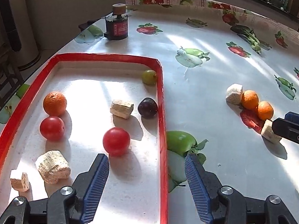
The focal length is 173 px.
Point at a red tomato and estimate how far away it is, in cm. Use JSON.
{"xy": [116, 141], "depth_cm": 18.5}
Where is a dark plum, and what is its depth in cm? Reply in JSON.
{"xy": [147, 107], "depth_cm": 23.2}
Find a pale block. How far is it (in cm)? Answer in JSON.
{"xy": [121, 108], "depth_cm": 22.3}
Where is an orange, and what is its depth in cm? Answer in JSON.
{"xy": [54, 103], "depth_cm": 21.1}
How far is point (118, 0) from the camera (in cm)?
126.6
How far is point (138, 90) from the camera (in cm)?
28.0
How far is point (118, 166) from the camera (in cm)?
19.0
